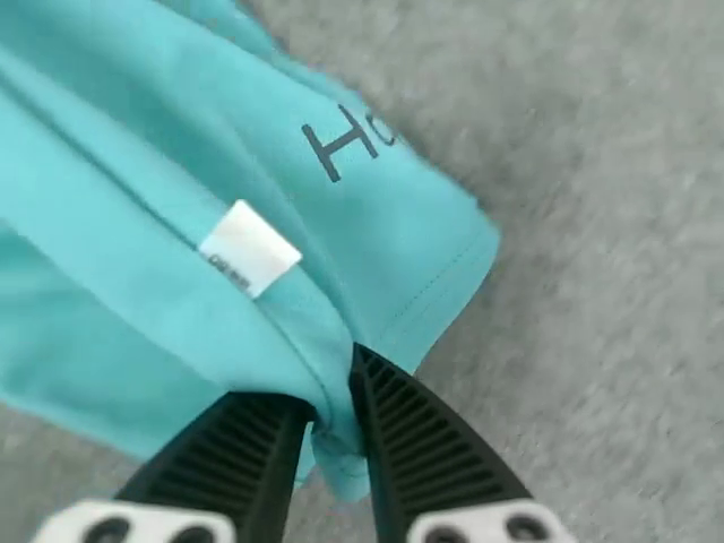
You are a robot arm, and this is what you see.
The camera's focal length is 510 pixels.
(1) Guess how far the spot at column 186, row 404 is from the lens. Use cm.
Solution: around 17.1cm
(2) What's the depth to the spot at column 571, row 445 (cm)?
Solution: around 24.6cm
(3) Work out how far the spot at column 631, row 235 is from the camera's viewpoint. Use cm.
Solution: around 24.2cm
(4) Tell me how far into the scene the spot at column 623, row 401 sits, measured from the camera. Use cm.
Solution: around 25.3cm
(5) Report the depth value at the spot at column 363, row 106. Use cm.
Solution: around 18.9cm
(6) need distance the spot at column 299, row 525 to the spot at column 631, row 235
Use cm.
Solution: around 19.6cm
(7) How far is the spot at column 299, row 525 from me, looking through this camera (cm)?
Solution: around 20.6cm
